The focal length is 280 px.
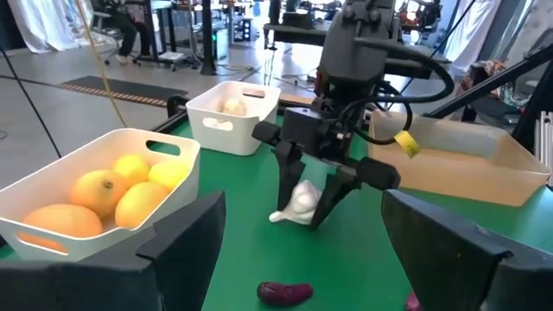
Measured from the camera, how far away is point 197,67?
4.413 meters

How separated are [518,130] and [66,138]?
279.3 centimetres

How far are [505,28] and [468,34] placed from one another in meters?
0.447

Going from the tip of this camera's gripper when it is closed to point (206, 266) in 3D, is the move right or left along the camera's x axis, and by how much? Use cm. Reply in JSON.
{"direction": "left", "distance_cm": 3.3}

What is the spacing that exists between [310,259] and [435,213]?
27.1cm

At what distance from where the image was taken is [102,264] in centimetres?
5.7

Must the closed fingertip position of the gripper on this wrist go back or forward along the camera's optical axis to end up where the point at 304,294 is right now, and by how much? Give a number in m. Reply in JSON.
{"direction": "forward", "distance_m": 0.171}

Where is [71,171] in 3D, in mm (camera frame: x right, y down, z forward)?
(-249, 16, 333)

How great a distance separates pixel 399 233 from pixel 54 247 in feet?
0.977

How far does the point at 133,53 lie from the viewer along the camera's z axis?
450.9cm

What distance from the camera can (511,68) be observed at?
53.6 cm

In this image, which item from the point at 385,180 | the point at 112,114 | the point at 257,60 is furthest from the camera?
the point at 257,60

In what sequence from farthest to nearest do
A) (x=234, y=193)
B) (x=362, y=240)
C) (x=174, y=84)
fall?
1. (x=174, y=84)
2. (x=234, y=193)
3. (x=362, y=240)

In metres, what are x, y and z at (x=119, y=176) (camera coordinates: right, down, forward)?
(-0.194, 0.022, 0.339)

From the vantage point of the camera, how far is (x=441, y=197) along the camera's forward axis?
0.454 m

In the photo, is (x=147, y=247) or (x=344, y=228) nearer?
(x=147, y=247)

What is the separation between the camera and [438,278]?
7.5 centimetres

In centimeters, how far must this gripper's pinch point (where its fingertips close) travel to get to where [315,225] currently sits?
23.7

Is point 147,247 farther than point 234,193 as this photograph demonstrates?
No

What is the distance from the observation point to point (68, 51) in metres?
4.706

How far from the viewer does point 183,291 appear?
0.072m

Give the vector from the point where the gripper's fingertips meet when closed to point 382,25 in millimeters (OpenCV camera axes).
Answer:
(87, -144, 152)

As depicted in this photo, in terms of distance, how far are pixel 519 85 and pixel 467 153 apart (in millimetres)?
2683

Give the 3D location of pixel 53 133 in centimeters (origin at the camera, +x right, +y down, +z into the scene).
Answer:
(-189.4, -21.0, 232.4)

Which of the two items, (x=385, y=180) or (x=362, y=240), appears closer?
(x=385, y=180)

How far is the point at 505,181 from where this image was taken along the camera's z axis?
42.0cm

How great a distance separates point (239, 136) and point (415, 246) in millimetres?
432
